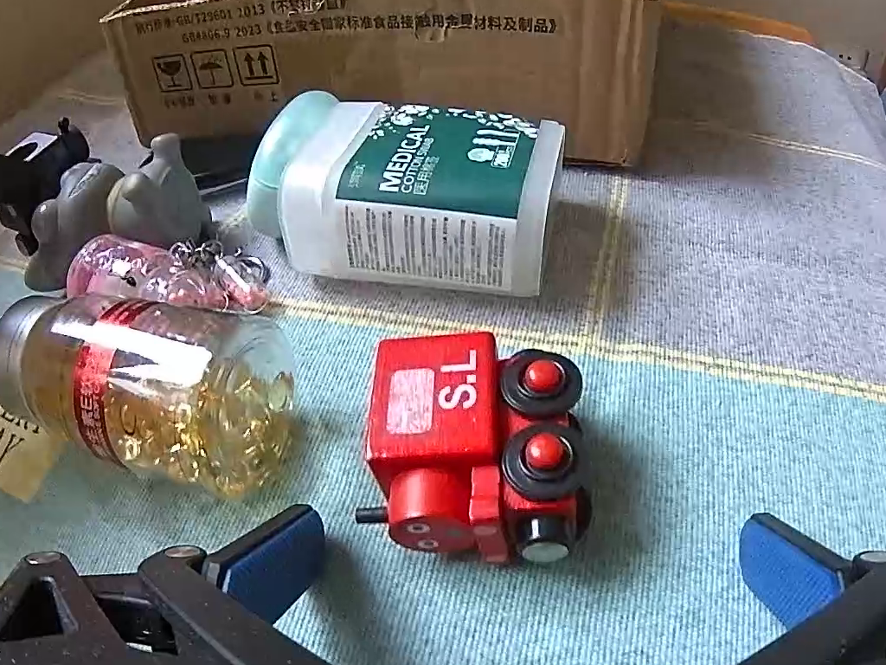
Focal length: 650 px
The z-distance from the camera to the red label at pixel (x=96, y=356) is 13.2 cm.
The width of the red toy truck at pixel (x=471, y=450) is 4.8 cm.
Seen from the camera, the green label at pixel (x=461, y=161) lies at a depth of 18.7 cm.
